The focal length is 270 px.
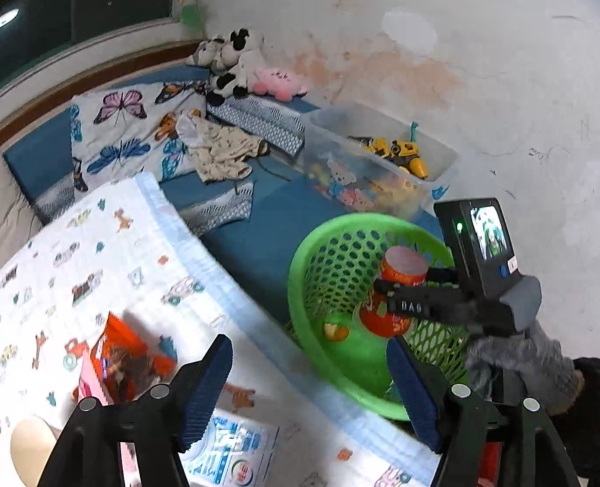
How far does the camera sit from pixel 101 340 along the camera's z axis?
0.184m

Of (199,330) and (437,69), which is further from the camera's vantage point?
(437,69)

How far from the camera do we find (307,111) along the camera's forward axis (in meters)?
0.916

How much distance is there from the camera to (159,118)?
2.810ft

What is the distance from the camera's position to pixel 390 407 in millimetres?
191

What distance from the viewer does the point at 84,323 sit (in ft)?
0.728

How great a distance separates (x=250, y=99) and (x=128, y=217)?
0.837m

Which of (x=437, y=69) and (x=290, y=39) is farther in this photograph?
(x=290, y=39)

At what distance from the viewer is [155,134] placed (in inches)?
33.58

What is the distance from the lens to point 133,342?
191mm

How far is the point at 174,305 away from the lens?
254 millimetres

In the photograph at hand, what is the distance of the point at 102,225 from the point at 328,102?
0.920 metres

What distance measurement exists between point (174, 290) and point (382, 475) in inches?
11.01

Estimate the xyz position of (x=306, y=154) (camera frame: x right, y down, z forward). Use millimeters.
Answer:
(20, -278, 803)

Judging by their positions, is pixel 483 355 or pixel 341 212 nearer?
pixel 483 355

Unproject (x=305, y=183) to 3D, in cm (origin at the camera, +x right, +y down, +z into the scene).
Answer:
(1.8, -20.3, 89.2)

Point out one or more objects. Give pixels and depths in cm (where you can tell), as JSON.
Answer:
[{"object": "orange snack wrapper", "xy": [128, 357], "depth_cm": 17.6}, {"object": "blue-white carton", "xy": [232, 457], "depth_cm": 13.8}, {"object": "small orange-yellow scrap", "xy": [335, 331]}]

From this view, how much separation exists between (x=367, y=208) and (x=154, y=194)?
1.829 ft
